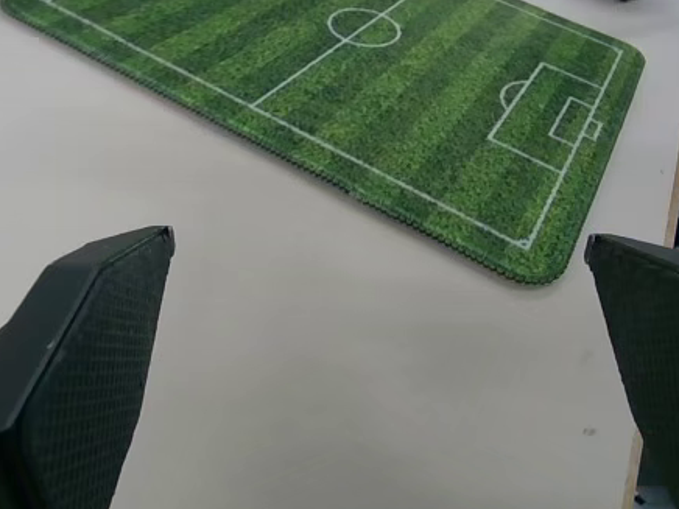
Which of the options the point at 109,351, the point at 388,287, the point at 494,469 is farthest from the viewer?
the point at 388,287

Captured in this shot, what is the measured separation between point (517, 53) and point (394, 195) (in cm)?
13.2

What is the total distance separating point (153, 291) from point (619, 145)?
0.702 feet

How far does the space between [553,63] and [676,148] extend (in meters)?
0.07

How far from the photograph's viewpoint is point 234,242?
7.02 inches

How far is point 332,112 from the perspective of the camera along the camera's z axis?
227 mm

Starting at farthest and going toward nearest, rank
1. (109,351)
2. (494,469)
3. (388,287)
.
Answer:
(388,287)
(494,469)
(109,351)

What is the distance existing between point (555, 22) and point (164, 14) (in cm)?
20.0

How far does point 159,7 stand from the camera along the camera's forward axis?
25.8 cm

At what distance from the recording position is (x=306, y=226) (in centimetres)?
18.7

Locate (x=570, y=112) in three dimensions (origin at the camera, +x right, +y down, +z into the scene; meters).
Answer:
(0.098, -0.060, 0.257)

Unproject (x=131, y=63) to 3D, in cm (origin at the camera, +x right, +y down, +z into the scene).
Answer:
(-7.8, -7.2, 22.7)

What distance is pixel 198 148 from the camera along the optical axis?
204 mm

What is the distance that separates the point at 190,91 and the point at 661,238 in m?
0.17

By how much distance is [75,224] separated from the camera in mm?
173

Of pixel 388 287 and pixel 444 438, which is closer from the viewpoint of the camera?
pixel 444 438

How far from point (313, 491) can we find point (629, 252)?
0.08 m

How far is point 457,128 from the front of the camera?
23.3 cm

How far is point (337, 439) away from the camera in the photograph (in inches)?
5.58

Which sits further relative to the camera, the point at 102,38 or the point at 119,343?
the point at 102,38

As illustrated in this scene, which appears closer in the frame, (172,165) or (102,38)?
(172,165)

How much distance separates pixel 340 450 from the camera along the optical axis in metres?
0.14

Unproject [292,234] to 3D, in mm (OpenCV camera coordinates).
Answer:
(-14, -6, 184)
